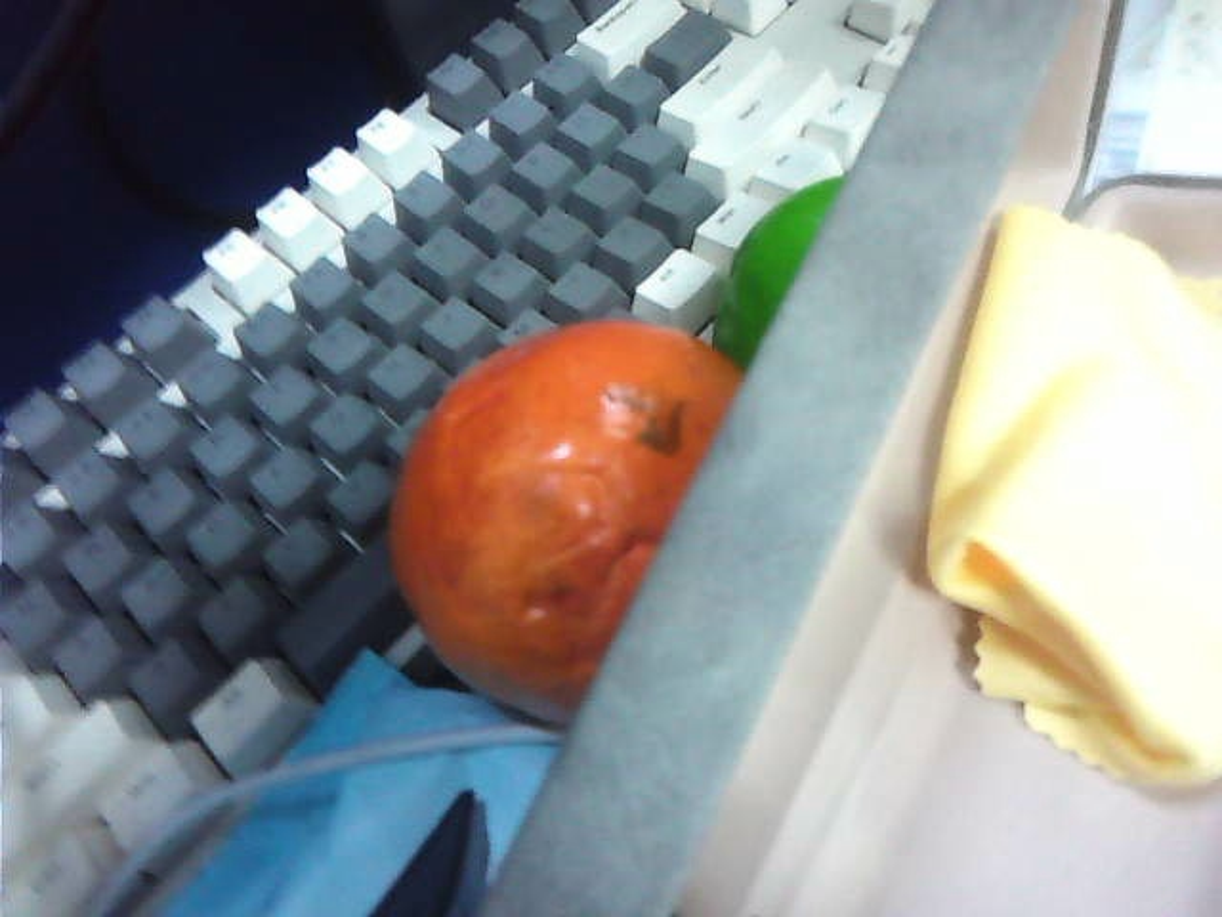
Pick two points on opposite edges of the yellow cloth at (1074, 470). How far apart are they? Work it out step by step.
Actual size ≈ 8.2 cm
Opposite edges: (1074, 226), (1074, 749)
Size in pixels = 749 - 226 = 523 px
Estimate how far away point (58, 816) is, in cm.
18.6
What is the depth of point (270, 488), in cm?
21.3
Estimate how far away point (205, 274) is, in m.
0.257
